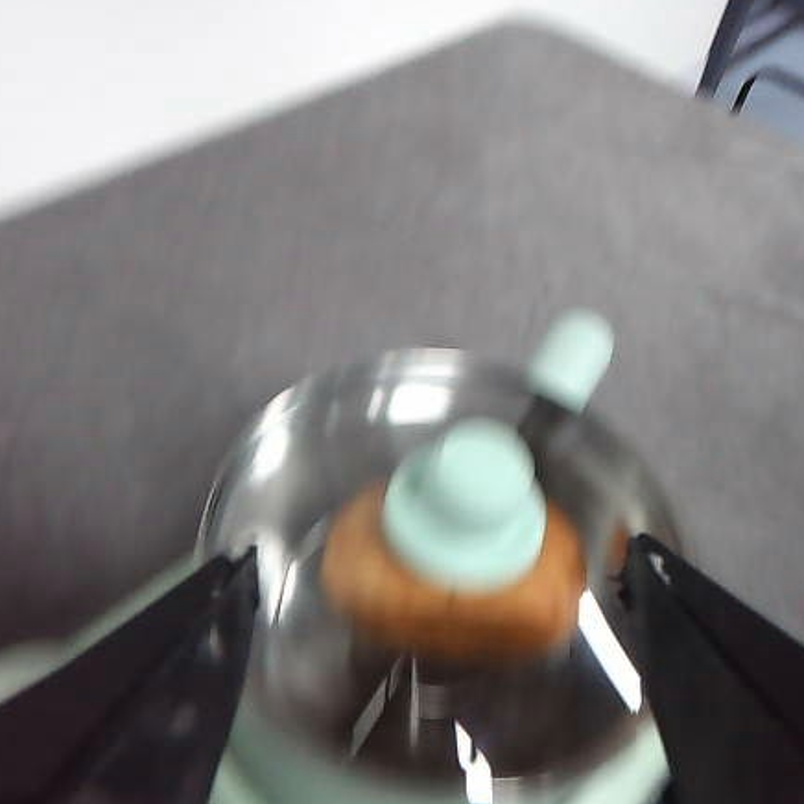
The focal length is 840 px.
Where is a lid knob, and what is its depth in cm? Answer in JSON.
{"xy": [465, 502], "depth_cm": 23.0}
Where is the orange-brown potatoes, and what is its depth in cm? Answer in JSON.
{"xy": [447, 598], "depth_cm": 25.3}
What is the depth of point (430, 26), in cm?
78.4
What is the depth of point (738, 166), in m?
0.734
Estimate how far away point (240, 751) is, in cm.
23.5
